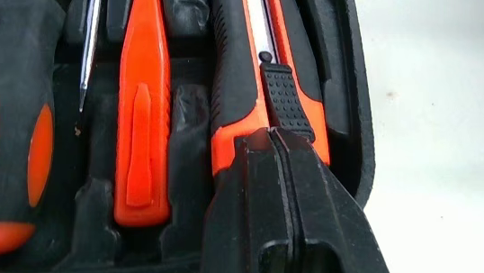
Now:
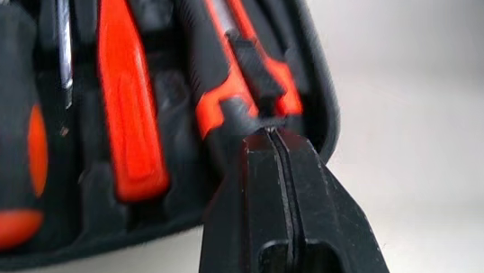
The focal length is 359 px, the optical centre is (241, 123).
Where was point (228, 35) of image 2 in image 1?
[260, 59]
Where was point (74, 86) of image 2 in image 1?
[91, 88]
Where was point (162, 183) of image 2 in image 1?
[161, 215]
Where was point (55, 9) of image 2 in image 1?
[86, 0]
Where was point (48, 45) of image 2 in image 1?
[73, 38]
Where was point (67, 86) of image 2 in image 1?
[83, 88]
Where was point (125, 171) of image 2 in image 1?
[124, 195]
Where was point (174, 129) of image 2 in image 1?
[185, 155]
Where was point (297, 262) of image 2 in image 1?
on the gripper
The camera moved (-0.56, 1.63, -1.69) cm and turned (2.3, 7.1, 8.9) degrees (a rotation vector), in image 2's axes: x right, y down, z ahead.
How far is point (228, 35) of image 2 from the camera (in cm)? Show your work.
Same point in image 1: (260, 59)
Lens distortion: small
Corrected for the turn = (260, 59) rotated by (-2.3, -7.1, -8.9) degrees = (207, 75)
Parallax in y = 75 − 35 = 40 px
Pixels from centre = 75 − 123 = -48 px
Depth = (focal length × move down − pixels from centre × move ahead) ÷ parallax = (359 × 1.63 − (-48) × (-1.69)) ÷ 40 = (585.17 − 81.12) ÷ 40 = 504.05 ÷ 40 = 12.6 cm
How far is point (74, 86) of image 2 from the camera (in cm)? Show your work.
Same point in image 1: (91, 88)
Lens distortion: small
Corrected for the turn = (91, 88) rotated by (-2.3, -7.1, -8.9) degrees = (33, 129)
Parallax in y = 129 − 86 = 43 px
Pixels from centre = 129 − 123 = 6 px
Depth = (focal length × move down − pixels from centre × move ahead) ÷ parallax = (359 × 1.63 − 6 × (-1.69)) ÷ 43 = (585.17 − (-10.14)) ÷ 43 = 595.31 ÷ 43 = 13.8 cm
